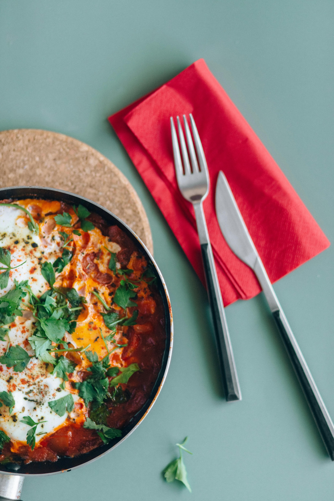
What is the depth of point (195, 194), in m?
0.694
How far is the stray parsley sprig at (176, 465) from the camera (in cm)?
69.6
